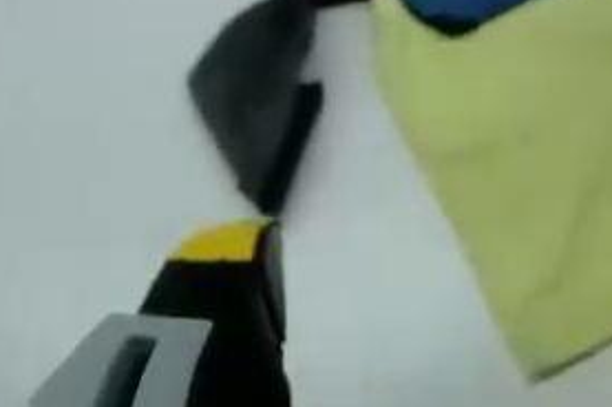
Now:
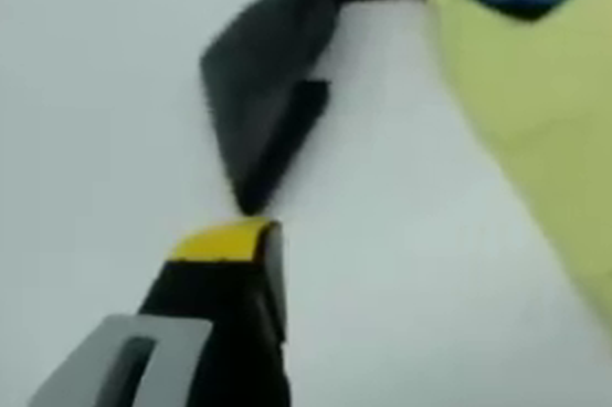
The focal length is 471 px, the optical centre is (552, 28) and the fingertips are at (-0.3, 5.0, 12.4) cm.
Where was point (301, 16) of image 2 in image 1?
[288, 24]
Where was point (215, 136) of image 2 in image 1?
[211, 142]
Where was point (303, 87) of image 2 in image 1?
[303, 90]
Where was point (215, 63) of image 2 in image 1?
[203, 75]
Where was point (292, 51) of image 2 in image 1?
[280, 60]
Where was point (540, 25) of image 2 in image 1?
[479, 40]
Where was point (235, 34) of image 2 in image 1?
[219, 48]
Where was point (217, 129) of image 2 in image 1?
[213, 136]
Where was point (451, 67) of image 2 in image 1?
[390, 84]
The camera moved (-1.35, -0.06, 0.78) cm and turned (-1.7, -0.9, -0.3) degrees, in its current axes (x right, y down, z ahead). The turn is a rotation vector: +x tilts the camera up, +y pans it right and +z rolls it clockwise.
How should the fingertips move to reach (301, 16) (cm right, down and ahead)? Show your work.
Same point in image 1: (288, 24)
Lens distortion: too large to triangulate
Depth by eye ≈ 25.5 cm
Right of the camera ≈ -15.1 cm
Down from the camera ≈ -0.7 cm
From the fingertips = (right, down, depth) − fingertips = (-15.1, -0.7, 25.5) − (-0.3, 5.0, 12.4) = (-14.8, -5.7, 13.1) cm
Between the fingers? no
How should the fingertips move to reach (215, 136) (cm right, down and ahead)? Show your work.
Same point in image 1: (211, 142)
Lens distortion: too large to triangulate
Depth by eye ≈ 19.1 cm
Right of the camera ≈ -17.3 cm
Down from the camera ≈ 5.5 cm
From the fingertips = (right, down, depth) − fingertips = (-17.3, 5.5, 19.1) − (-0.3, 5.0, 12.4) = (-17.0, 0.5, 6.7) cm
Between the fingers? no
